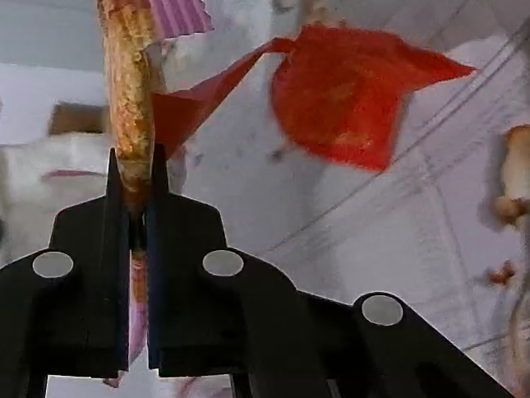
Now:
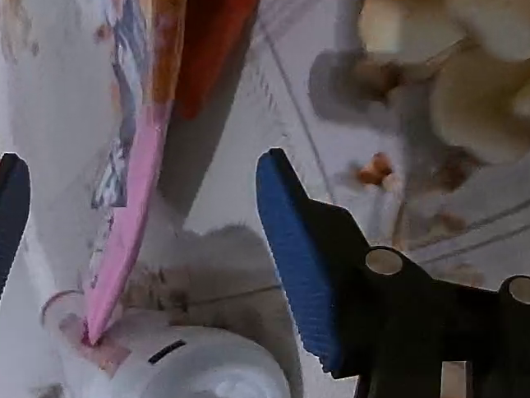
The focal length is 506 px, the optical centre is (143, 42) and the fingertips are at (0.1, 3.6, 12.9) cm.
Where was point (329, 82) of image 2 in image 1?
[476, 210]
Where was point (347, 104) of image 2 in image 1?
[488, 226]
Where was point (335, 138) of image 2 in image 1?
[477, 251]
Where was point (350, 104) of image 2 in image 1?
[490, 227]
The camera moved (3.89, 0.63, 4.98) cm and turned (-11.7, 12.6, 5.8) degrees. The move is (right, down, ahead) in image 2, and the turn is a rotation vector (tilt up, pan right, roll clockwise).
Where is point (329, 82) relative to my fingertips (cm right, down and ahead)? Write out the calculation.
Same point in image 1: (476, 210)
Lens distortion: too large to triangulate
Depth by eye: about 12.5 cm
Right of the camera: about 4.8 cm
Down from the camera: about 1.0 cm
Offset = (right, down, depth) - fingertips = (4.8, 1.0, 12.5) - (0.1, 3.6, 12.9) = (4.7, -2.6, -0.4) cm
Would the fingertips close on that exact spot? no
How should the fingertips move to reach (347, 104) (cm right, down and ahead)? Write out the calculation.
Same point in image 1: (488, 226)
Lens distortion: too large to triangulate
Depth by eye: about 11.9 cm
Right of the camera: about 5.1 cm
Down from the camera: about 1.5 cm
Offset = (right, down, depth) - fingertips = (5.1, 1.5, 11.9) - (0.1, 3.6, 12.9) = (5.0, -2.1, -1.0) cm
Would the fingertips close on that exact spot? no
